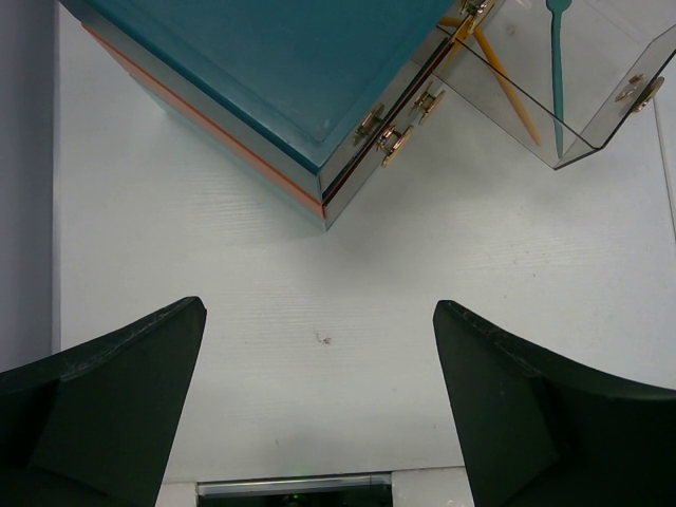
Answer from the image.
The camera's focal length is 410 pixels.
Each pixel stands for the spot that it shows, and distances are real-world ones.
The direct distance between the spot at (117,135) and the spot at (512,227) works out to 0.45 meters.
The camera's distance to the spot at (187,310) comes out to 0.13 meters.
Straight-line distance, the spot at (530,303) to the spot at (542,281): 0.03 meters.
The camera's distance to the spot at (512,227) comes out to 0.44 meters.
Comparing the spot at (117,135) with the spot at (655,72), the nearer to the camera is the spot at (655,72).
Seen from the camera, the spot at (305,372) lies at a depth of 0.43 meters.
